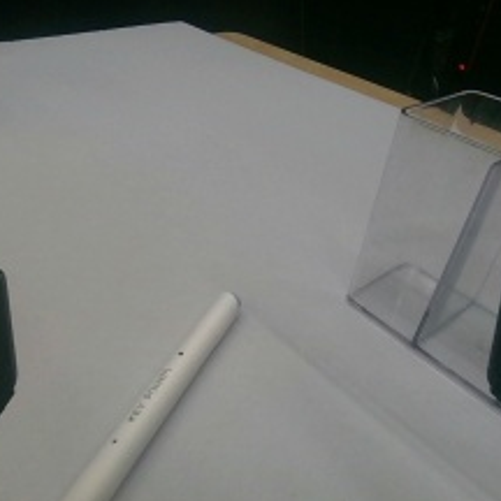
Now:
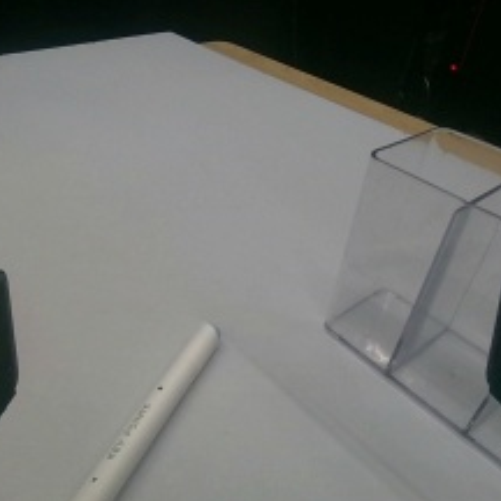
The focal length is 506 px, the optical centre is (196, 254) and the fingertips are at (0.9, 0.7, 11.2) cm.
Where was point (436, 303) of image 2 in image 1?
[461, 277]
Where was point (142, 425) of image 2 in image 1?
[164, 388]
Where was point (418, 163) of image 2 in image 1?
[447, 126]
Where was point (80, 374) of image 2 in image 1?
[97, 342]
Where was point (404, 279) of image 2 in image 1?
[428, 254]
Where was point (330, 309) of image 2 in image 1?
[352, 282]
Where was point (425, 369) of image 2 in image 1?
[452, 342]
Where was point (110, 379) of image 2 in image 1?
[128, 346]
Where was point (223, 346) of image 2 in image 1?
[244, 315]
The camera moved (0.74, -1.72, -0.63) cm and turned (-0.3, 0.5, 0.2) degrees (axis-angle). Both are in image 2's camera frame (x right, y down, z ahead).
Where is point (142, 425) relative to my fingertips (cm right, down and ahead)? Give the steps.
In image 1: (164, 388)
Lens distortion: small
Without the rotation = (164, 388) rotated by (0.3, -0.5, -0.2) degrees = (160, 385)
Parallax in y = 385 - 425 = -40 px
Pixels from centre = 385 - 254 = 131 px
Depth = (focal length * move down - pixels from centre * move ahead) / parallax = (506 * (-1.72) - 131 * (-0.63)) / (-40) = (-870.32 - (-82.53)) / (-40) = -787.79 / (-40) = 19.7 cm
Right of the camera = (x - centre x) * depth / focal length = (142 - 196) * 19.7 / 506 = -2.1 cm
Down from the camera = (y - centre y) * depth / focal length = (425 - 254) * 19.7 / 506 = 6.7 cm
Offset = (right, down, depth) - fingertips = (-2.1, 6.7, 19.7) - (0.9, 0.7, 11.2) = (-3.0, 6.0, 8.5) cm
Between the fingers? no
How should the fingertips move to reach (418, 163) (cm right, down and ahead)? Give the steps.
In image 1: (447, 126)
Lens distortion: small
Without the rotation = (447, 126) rotated by (0.3, -0.5, -0.2) degrees = (441, 123)
Parallax in y = 123 - 163 = -40 px
Pixels from centre = 123 - 254 = -131 px
Depth = (focal length * move down - pixels from centre * move ahead) / parallax = (506 * (-1.72) - (-131) * (-0.63)) / (-40) = (-870.32 - 82.53) / (-40) = -952.85 / (-40) = 23.8 cm
Right of the camera = (x - centre x) * depth / focal length = (418 - 196) * 23.8 / 506 = 10.4 cm
Down from the camera = (y - centre y) * depth / focal length = (163 - 254) * 23.8 / 506 = -4.3 cm
Offset = (right, down, depth) - fingertips = (10.4, -4.3, 23.8) - (0.9, 0.7, 11.2) = (9.5, -5.0, 12.6) cm
Between the fingers? no
